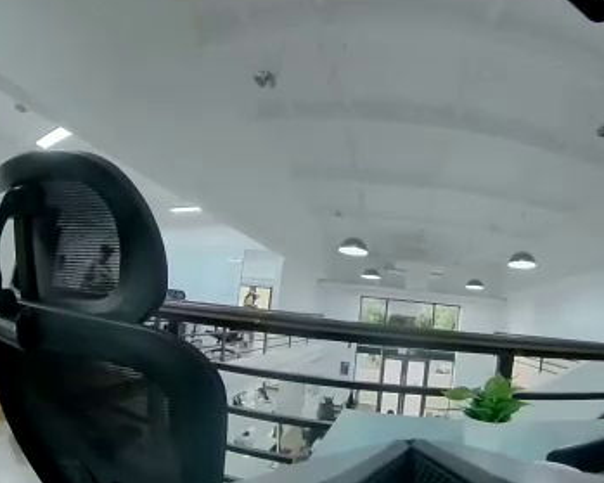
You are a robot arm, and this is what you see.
1. Please report the distance between the lens and the spot at pixel column 286, row 85.
A: 11.2 feet
B: 3.5 feet
C: 1.9 feet
D: 6.2 feet
A
2. How far off is the spot at pixel column 430, row 241 from whoever took this picture?
A: 19.6 feet
B: 12.0 feet
A
3. What's the length of the vector from the spot at pixel column 289, row 96 to the spot at pixel column 464, row 111?
A: 15.5 feet
B: 10.6 feet
C: 22.5 feet
D: 7.3 feet
D
4. Distance between the spot at pixel column 454, row 134 and the spot at pixel column 430, row 241 please
A: 10.7 feet
B: 3.8 feet
C: 2.3 feet
D: 6.4 feet
A
5. What distance is there between the spot at pixel column 454, row 146 and the spot at pixel column 281, row 87?
A: 16.2 feet
B: 8.1 feet
B
